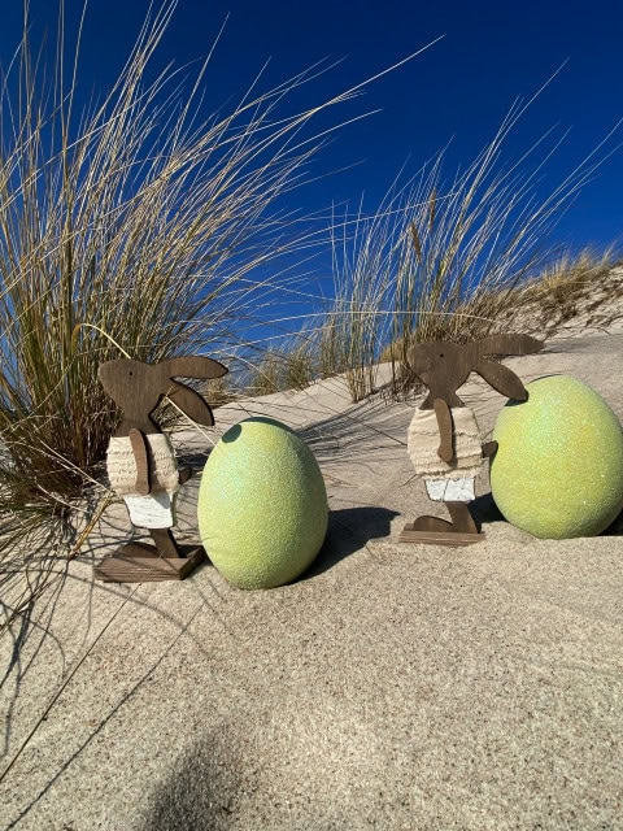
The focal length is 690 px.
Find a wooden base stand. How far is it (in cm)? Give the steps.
Position in the image: (147, 564)
Endpoints: (94, 569), (205, 557)
Span in pixels = sqrt((205 - 94)^2 + (569 - 557)^2) = 112 px
Physical span: about 10.6 cm
Distance from the camera = focal length * physical span / span in pixels = 690 * 10.6 / 112 = 65.3 cm
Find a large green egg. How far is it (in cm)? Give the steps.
Position in the image: (261, 505)
Endpoints: (261, 417), (262, 587)
Span in pixels = sqrt((262 - 261)^2 + (587 - 417)^2) = 170 px
Physical span: about 14.8 cm
Distance from the camera = focal length * physical span / span in pixels = 690 * 14.8 / 170 = 60.1 cm
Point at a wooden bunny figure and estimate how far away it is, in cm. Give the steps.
Position in the image: (152, 462)
Endpoints: (144, 579), (157, 364)
Span in pixels = sqrt((157 - 144)^2 + (579 - 364)^2) = 215 px
Physical span: about 20.2 cm
Distance from the camera = focal length * physical span / span in pixels = 690 * 20.2 / 215 = 64.8 cm
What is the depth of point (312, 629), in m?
0.55
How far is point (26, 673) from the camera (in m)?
0.56
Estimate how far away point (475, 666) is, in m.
0.48
